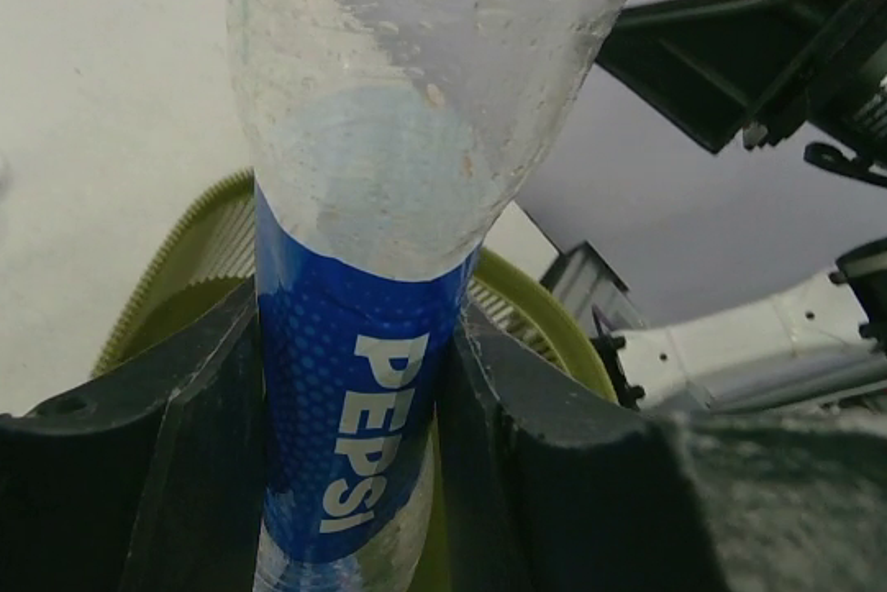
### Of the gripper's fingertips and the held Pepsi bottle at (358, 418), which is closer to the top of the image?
the gripper's fingertips

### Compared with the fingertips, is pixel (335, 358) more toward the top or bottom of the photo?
bottom

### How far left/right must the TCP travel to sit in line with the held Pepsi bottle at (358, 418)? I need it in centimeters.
right by 0.2 centimetres

